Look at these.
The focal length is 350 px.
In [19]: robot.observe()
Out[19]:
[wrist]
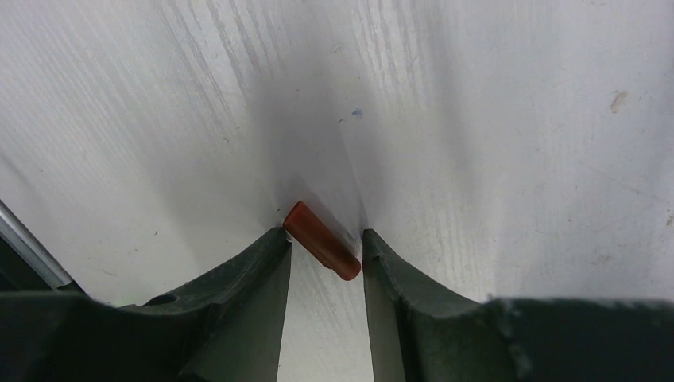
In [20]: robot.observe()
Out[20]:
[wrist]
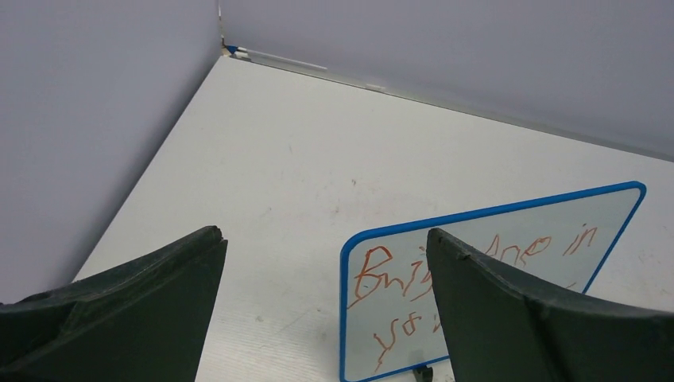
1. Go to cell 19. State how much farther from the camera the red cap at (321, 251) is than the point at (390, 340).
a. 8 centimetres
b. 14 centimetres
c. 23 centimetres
a
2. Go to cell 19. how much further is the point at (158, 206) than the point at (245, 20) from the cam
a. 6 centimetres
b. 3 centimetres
b
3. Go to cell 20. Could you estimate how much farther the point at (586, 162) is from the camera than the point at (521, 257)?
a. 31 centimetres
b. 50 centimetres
a
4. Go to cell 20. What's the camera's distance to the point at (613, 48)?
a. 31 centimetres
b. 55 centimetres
b
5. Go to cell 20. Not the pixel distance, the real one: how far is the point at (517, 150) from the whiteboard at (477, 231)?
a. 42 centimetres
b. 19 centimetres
a
